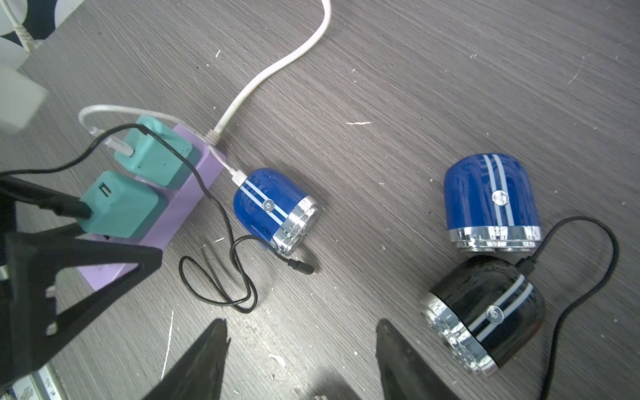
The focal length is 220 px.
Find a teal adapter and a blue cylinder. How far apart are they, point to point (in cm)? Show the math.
Teal adapter: pixel (125, 204), depth ≈ 17.2 cm
Blue cylinder: pixel (492, 213), depth ≈ 15.7 cm
Offset across the image ≈ 26.9 cm
Depth offset = 17.2 − 15.7 = 1.5 cm
Total distance = √(offset across the image² + depth offset²) = √(26.9² + 1.5²) = 26.9 cm
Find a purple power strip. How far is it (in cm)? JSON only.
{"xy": [183, 199], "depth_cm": 21.4}
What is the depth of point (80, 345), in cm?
22.2
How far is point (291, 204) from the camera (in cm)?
17.8
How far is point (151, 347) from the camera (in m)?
0.209
